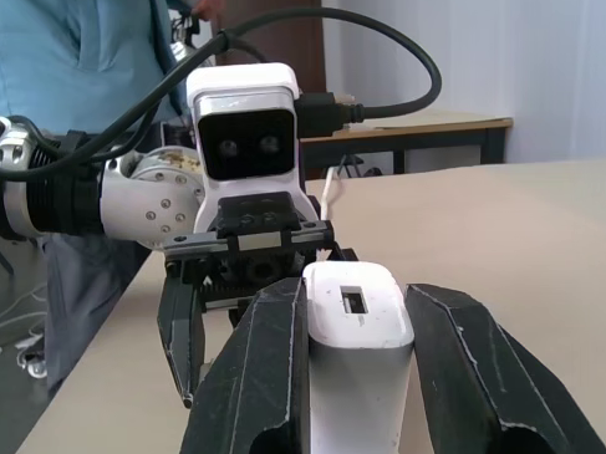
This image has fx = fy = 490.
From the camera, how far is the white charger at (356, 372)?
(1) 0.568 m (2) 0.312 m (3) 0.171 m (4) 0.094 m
(4) 0.094 m
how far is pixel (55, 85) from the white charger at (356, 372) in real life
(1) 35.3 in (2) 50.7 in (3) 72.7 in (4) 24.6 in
(1) 35.3 in
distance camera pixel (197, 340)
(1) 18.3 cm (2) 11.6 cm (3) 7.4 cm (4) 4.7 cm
(1) 18.3 cm
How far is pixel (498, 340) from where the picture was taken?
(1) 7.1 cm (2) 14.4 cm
(1) 7.1 cm
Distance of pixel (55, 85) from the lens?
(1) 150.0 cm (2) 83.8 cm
(2) 83.8 cm
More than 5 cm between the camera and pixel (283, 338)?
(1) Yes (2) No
(1) Yes
